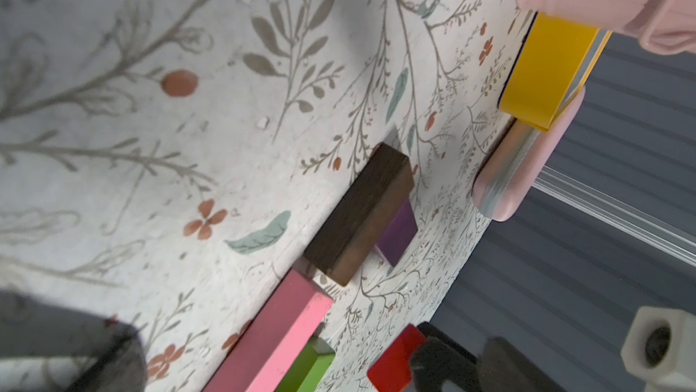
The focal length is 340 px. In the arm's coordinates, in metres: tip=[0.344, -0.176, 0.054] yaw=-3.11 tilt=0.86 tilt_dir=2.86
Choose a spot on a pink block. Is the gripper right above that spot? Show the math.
Pink block: pixel (265, 352)
Where the gripper would land: (230, 270)
Offset right in the picture ≈ 0.000 m
Offset up in the picture ≈ -0.041 m
Picture right, in the arm's axes = (cos(yaw), sin(yaw)) = (cos(-3.11), sin(-3.11)) = (-1.000, -0.032)
Picture up, in the arm's axes = (-sin(yaw), cos(yaw)) = (0.032, -1.000)
Move = offset right × picture right + offset up × picture up = 0.000 × (-1.000, -0.032) + (-0.041) × (0.032, -1.000) = (-0.001, 0.041) m
New position = tip + move = (0.344, -0.176) + (-0.001, 0.041) = (0.343, -0.135) m
Length of the move = √((-0.001)² + 0.041²) = 0.041 m
Lined up (within 0.02 m)? 0.041 ≥ 0.02, so no
